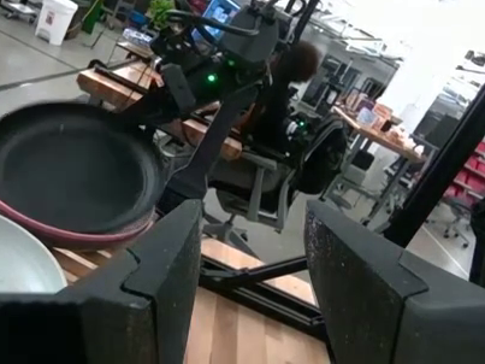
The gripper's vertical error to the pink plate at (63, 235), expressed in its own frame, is 5.6 in down.
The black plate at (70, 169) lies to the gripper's left.
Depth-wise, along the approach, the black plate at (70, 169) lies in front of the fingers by 13.1 in.
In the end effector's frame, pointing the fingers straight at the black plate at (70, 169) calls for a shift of 7.7 in left and 4.9 in down.
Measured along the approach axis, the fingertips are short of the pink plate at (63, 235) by 8.5 in.
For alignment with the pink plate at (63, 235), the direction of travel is left.
